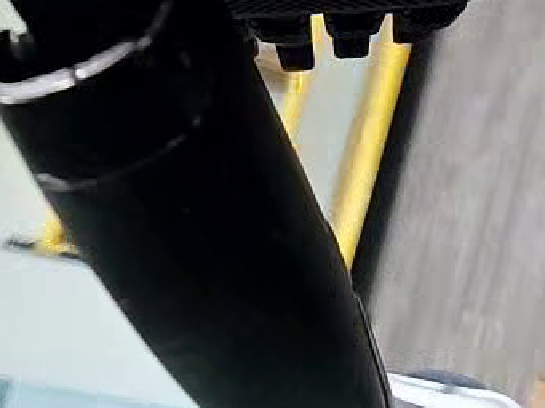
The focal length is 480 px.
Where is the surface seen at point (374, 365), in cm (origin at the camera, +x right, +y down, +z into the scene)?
(1.8, 2.9, 8.7)

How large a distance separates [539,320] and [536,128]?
1.455 feet

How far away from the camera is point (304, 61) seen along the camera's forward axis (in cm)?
12.6

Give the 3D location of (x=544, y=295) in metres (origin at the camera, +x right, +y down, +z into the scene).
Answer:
(0.558, 0.187, 0.967)

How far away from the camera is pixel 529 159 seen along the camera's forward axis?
1.11 m

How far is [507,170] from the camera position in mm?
1189

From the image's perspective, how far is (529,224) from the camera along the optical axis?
41.69 inches

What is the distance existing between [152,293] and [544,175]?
1.16 metres

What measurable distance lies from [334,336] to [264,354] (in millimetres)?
12

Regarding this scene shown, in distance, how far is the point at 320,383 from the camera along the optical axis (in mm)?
77

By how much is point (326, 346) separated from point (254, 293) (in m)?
0.02

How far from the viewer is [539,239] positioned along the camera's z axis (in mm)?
1018

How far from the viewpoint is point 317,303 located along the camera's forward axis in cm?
7.1

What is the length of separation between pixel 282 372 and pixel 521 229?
116.1cm

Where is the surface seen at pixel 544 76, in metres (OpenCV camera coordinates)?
(0.654, -0.308, 1.112)

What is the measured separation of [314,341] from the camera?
7.3 centimetres

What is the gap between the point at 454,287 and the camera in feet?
4.37

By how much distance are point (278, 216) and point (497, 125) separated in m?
1.38
